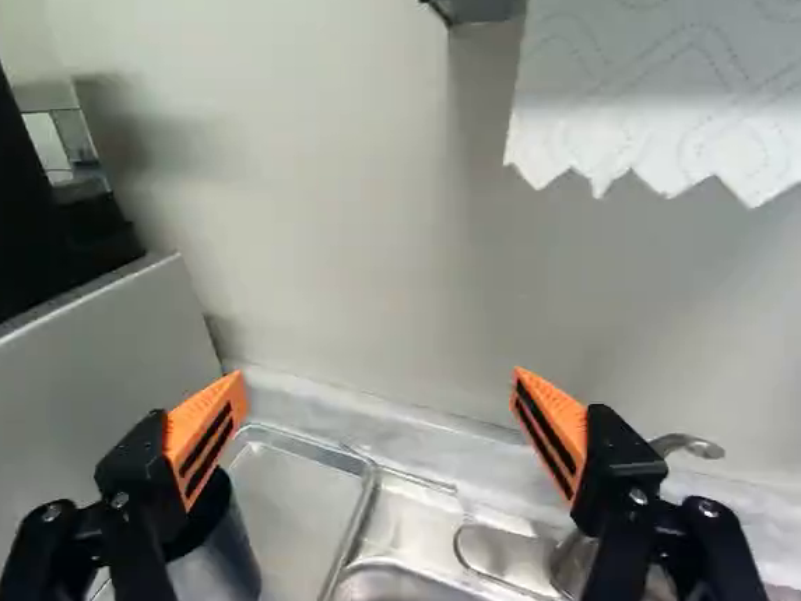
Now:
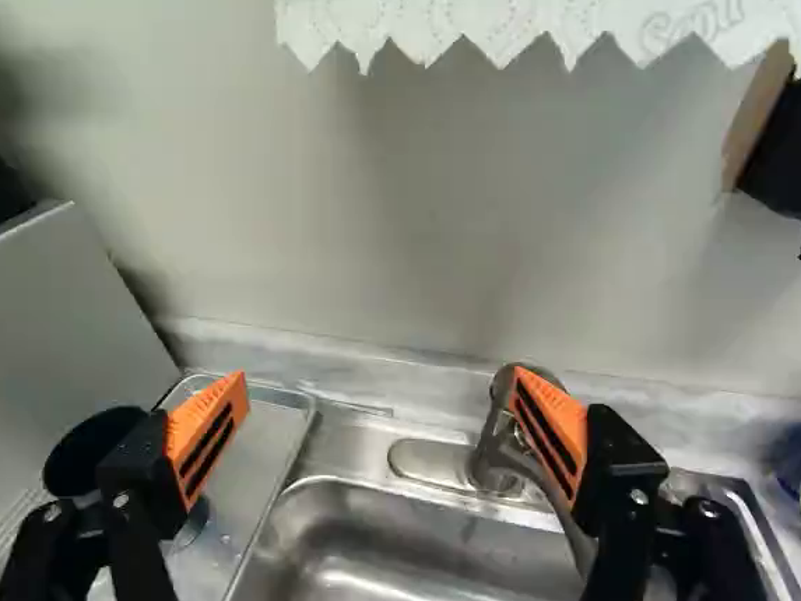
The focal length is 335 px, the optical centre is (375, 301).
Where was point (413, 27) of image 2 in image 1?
[658, 162]
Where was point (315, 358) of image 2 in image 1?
[378, 422]
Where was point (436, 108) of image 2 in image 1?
[548, 194]
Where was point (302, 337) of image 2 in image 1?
[367, 398]
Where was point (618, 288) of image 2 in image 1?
[728, 383]
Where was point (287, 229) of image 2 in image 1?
[372, 293]
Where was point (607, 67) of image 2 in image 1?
hidden
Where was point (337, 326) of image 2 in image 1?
[405, 390]
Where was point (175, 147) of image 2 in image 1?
[279, 210]
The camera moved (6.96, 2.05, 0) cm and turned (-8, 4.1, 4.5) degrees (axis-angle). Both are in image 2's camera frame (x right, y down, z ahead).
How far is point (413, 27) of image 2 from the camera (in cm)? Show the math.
In image 1: (658, 162)
Lens distortion: small
Corrected for the turn = (658, 162) rotated by (8, -4.1, -4.5) degrees = (624, 91)
Shift in x = 624 - 413 = 211 px
Pixels from centre = 624 - 375 = 249 px
Depth = (focal length · move right - pixels from centre · move ahead) / shift = (335 · 6.96 - 249 · 0) / 211 = (2331.6 - 0) / 211 = 2331.6 / 211 = 11.1 cm
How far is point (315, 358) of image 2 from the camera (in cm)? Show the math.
In image 1: (378, 422)
Lens distortion: small
Corrected for the turn = (378, 422) rotated by (8, -4.1, -4.5) degrees = (362, 372)
Shift in x = 362 - 315 = 47 px
Pixels from centre = 362 - 375 = -13 px
Depth = (focal length · move right - pixels from centre · move ahead) / shift = (335 · 6.96 - (-13) · 0) / 47 = (2331.6 - 0) / 47 = 2331.6 / 47 = 49.6 cm
